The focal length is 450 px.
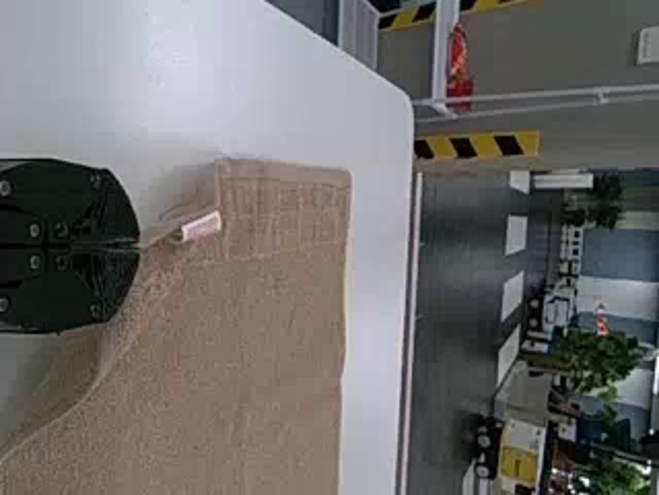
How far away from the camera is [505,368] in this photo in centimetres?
712.3

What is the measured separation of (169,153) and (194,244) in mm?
59

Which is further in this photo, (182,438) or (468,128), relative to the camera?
(468,128)

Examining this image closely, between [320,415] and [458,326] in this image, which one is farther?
[458,326]

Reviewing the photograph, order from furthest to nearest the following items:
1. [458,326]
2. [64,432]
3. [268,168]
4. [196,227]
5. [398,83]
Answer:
[458,326], [398,83], [268,168], [196,227], [64,432]

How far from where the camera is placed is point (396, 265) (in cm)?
59.2

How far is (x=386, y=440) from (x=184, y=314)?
43.2cm

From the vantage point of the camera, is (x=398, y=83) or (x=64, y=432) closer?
(x=64, y=432)

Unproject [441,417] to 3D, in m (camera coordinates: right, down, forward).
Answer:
(1.001, 1.536, 4.131)

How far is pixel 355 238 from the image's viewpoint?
48.9 centimetres

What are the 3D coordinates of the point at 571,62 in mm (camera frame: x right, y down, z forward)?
(943, -724, 1826)

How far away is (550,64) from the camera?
186.3cm

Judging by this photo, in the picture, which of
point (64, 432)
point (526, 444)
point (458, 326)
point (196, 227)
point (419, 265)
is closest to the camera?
point (64, 432)

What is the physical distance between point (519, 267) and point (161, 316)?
26.353 feet

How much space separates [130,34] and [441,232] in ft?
11.840

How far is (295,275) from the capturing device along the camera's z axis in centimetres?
37.8

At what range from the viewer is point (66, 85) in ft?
0.700

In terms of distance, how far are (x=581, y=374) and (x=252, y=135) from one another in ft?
29.909

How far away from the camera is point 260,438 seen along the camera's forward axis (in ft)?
1.154

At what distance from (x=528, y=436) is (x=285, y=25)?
582.4cm

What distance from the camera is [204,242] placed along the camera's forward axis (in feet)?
0.937

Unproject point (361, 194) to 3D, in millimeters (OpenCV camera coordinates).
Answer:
(33, -58, 494)

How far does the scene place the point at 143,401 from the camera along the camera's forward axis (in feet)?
0.824
